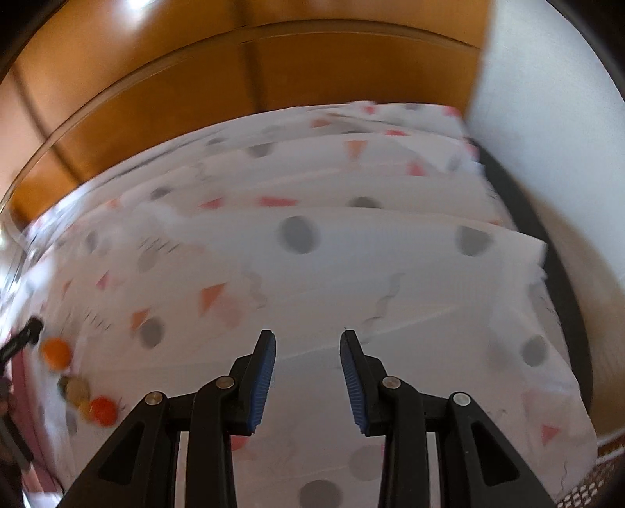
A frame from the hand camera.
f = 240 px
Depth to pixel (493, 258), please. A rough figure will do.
14 cm.
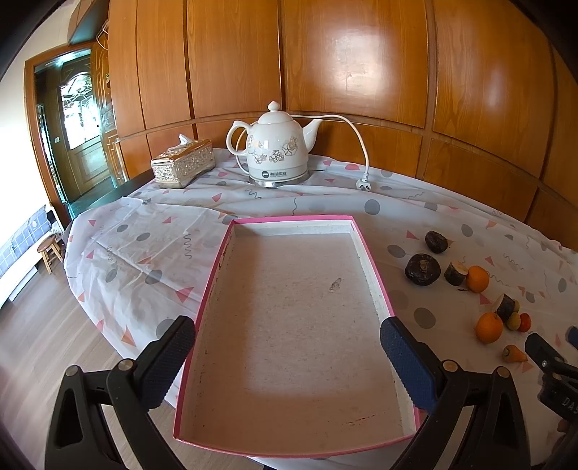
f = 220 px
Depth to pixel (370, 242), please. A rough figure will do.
32 cm.
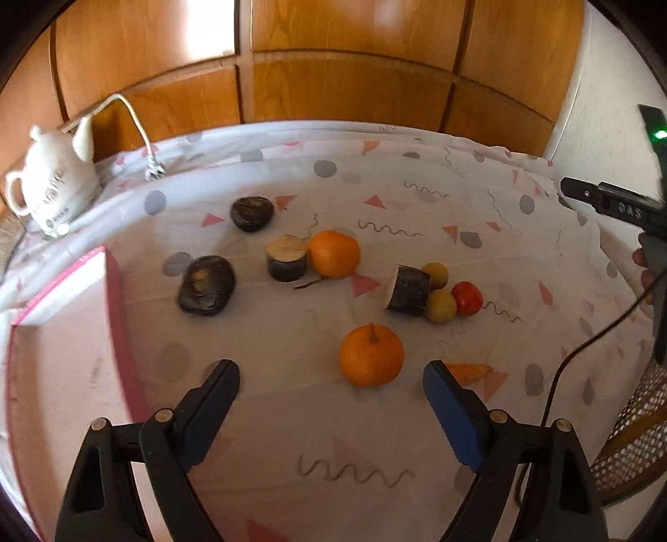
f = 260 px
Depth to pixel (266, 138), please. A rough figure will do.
34 cm.
